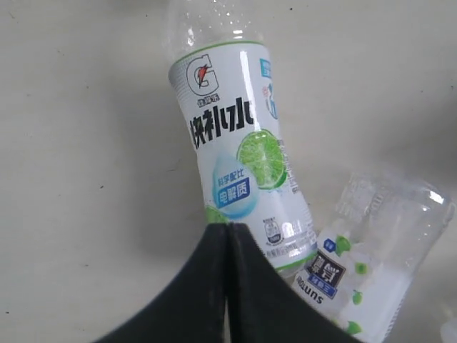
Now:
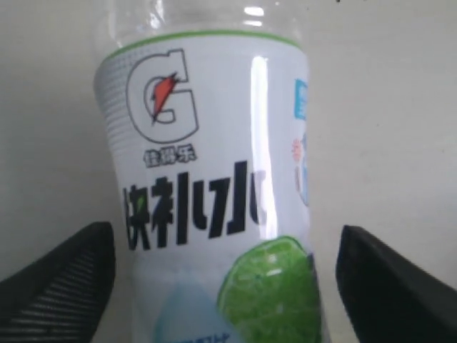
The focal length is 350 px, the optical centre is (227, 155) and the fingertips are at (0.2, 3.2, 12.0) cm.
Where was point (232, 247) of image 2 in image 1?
[240, 134]
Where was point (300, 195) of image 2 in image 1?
[270, 112]
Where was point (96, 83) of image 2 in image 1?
[170, 76]
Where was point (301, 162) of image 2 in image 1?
[269, 97]
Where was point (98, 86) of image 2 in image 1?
[171, 77]
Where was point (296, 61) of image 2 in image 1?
[260, 50]
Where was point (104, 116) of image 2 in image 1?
[176, 90]
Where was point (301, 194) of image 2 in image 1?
[270, 112]
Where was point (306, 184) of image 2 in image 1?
[274, 109]
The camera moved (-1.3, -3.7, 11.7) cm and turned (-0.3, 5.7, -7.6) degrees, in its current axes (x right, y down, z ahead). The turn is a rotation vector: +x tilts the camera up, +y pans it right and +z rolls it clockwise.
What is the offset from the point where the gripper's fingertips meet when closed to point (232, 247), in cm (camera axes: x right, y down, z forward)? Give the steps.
In image 1: (240, 134)
Lens distortion: small
With the camera's turn undone = (240, 134) rotated by (0.3, -5.7, 7.6) degrees = (208, 132)
Disparity in y = 132 - 247 = -115 px
Pixels from centre = 132 - 155 = -23 px
Depth = (focal length * move down - pixels from centre * move ahead) / disparity = (350 * (-3.7) - (-23) * 11.7) / (-115) = (-1295 - (-269.1)) / (-115) = -1025.9 / (-115) = 8.9 cm
Right of the camera = (x - centre x) * depth / focal length = (232 - 227) * 8.9 / 350 = 0.1 cm
Down from the camera = (y - centre y) * depth / focal length = (247 - 155) * 8.9 / 350 = 2.3 cm
From the fingertips = (right, down, depth) - fingertips = (0.1, 2.3, 8.9) - (0.2, 3.2, 12.0) = (-0.1, -0.9, -3.1) cm
Between the fingers? no
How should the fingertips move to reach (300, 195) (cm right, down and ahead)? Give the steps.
In image 1: (270, 112)
Lens distortion: small
With the camera's turn undone = (270, 112) rotated by (0.3, -5.7, 7.6) degrees = (240, 114)
Disparity in y = 114 - 195 = -81 px
Pixels from centre = 114 - 155 = -41 px
Depth = (focal length * move down - pixels from centre * move ahead) / disparity = (350 * (-3.7) - (-41) * 11.7) / (-81) = (-1295 - (-479.7)) / (-81) = -815.3 / (-81) = 10.1 cm
Right of the camera = (x - centre x) * depth / focal length = (300 - 227) * 10.1 / 350 = 2.1 cm
Down from the camera = (y - centre y) * depth / focal length = (195 - 155) * 10.1 / 350 = 1.2 cm
From the fingertips = (right, down, depth) - fingertips = (2.1, 1.2, 10.1) - (0.2, 3.2, 12.0) = (1.9, -2.0, -1.9) cm
Between the fingers? no
